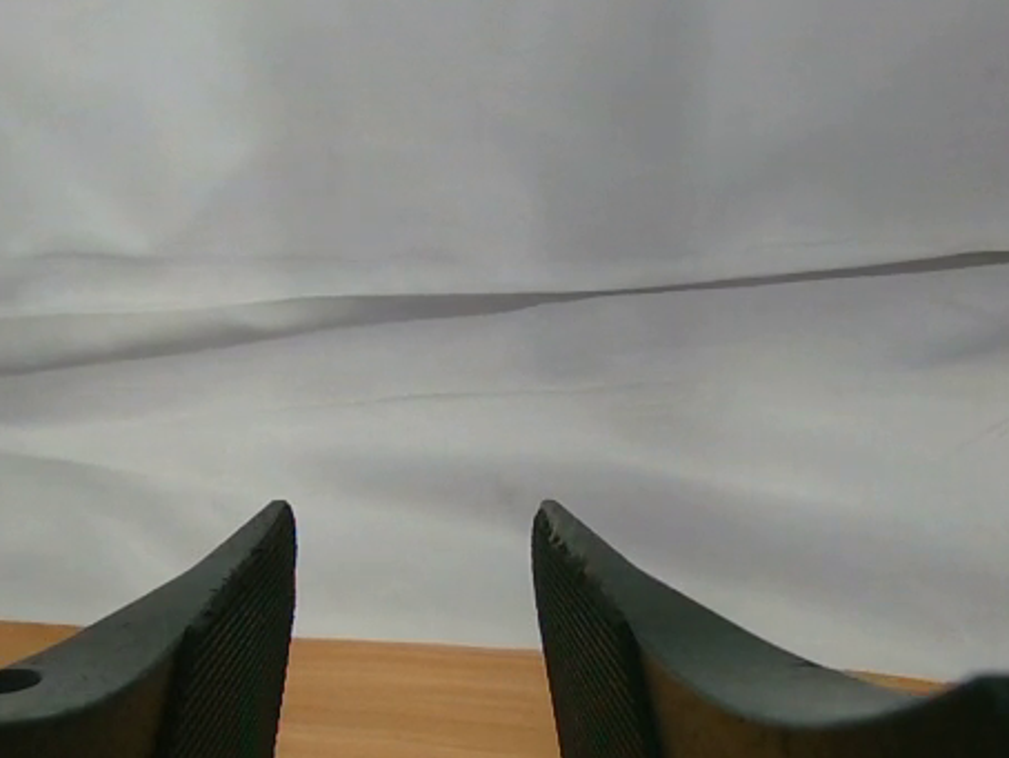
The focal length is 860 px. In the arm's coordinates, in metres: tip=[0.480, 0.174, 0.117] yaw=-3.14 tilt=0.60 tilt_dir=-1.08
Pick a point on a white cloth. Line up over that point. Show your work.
White cloth: pixel (152, 216)
Where the gripper would land: (525, 371)
Gap right in the image ~ -0.111 m
Gap up in the image ~ 0.038 m
Image right, in the arm's axes = (cos(yaw), sin(yaw)) = (cos(-3.14), sin(-3.14)) = (-1.000, -0.002)
Image up, in the arm's axes = (-sin(yaw), cos(yaw)) = (0.002, -1.000)
Move = gap right * image right + gap up * image up = -0.111 * (-1.000, -0.002) + 0.038 * (0.002, -1.000) = (0.111, -0.038) m
Target = tip + move = (0.480, 0.174) + (0.111, -0.038) = (0.591, 0.136) m
Distance to move = sqrt(0.111**2 + (-0.038)**2) = 0.117 m
Lined up already (within 0.02 m)? 0.117 >= 0.02, so no
